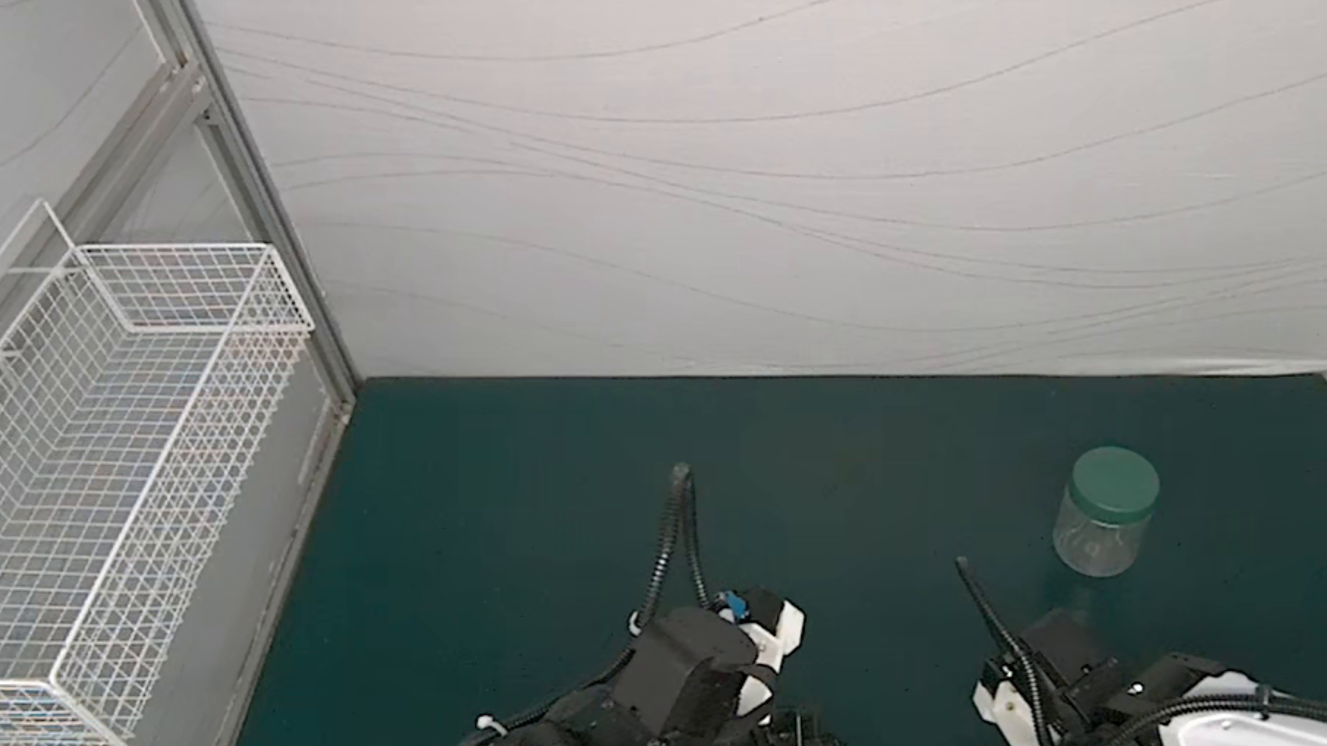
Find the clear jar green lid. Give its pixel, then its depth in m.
(1113, 490), 1.011 m
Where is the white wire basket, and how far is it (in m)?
(19, 543), 0.699 m
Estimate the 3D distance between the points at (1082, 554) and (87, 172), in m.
0.932
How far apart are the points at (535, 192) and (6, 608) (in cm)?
59.0
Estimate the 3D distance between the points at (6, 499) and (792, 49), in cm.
69.2
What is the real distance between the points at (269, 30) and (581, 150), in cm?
28.2
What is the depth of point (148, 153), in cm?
86.1
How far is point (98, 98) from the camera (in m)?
0.848
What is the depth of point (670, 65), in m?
0.967
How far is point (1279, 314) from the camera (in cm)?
120.5
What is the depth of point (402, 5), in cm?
93.2
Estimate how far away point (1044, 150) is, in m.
1.059
